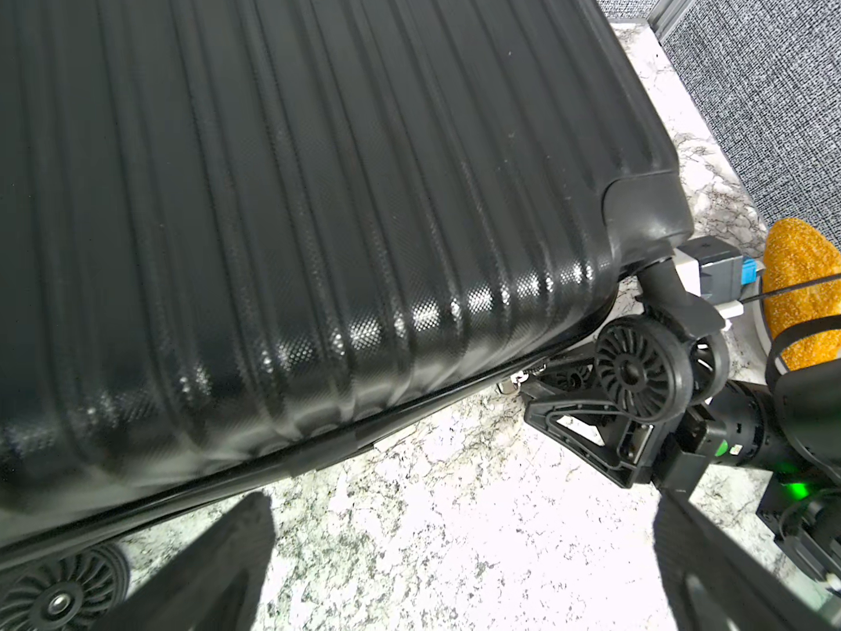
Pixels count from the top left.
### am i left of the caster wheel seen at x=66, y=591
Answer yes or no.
No

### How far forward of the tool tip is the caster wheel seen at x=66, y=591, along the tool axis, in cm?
5.7

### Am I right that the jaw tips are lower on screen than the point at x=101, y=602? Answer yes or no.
No

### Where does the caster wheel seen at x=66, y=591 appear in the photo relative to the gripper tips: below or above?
Below

